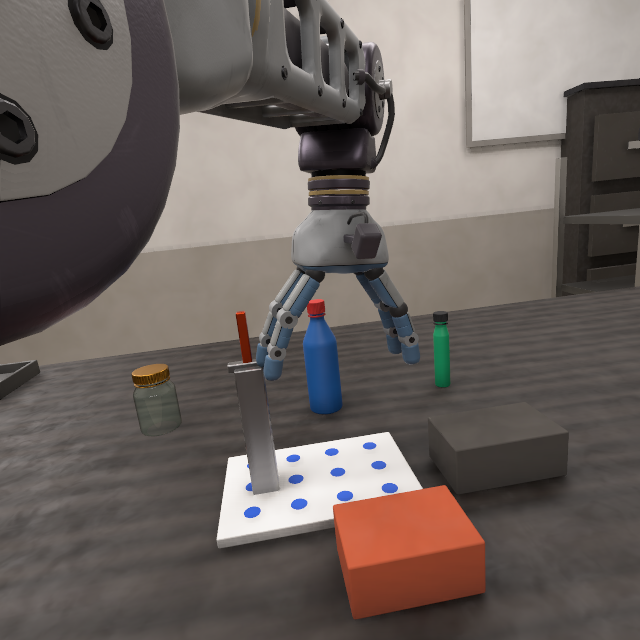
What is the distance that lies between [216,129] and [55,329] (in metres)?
1.85

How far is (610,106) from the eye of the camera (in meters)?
3.02

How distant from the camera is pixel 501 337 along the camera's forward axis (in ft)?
3.14

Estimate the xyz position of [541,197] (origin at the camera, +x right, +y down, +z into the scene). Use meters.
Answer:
(1.762, -0.974, 3.347)

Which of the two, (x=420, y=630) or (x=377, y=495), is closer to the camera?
(x=420, y=630)

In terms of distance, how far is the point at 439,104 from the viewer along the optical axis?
10.121 ft

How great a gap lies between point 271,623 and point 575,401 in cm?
53.2

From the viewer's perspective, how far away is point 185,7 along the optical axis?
116mm

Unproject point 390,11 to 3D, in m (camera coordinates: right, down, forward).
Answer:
(0.486, -2.129, 2.904)

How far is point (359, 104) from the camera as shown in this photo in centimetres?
32.9

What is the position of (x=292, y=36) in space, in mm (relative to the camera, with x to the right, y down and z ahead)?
(-14, -149, 221)

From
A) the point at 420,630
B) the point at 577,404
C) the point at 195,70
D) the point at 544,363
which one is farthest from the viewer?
the point at 544,363

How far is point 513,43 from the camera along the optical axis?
9.874 feet

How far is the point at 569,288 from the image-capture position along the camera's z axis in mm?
2354

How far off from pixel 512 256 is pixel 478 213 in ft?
1.51

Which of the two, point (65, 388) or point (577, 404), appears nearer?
point (577, 404)

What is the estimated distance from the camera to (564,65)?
309.1 cm

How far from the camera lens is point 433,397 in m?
0.69

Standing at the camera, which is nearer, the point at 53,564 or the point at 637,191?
the point at 53,564

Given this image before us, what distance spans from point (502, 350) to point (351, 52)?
71.5 centimetres

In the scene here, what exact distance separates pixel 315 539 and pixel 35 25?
1.448ft

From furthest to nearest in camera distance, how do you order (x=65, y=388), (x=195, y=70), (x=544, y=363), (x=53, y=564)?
1. (x=65, y=388)
2. (x=544, y=363)
3. (x=53, y=564)
4. (x=195, y=70)

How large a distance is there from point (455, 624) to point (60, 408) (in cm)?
78.2
